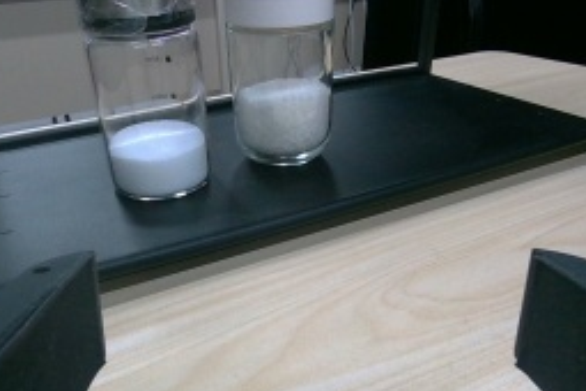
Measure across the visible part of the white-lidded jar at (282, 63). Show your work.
Physical size ~ 5.7 cm
Opposite edges: (230, 63), (332, 63)
Size in the image = 332 - 230 = 102 px
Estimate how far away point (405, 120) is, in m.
0.37
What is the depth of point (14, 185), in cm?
29.7
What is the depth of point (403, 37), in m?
1.43
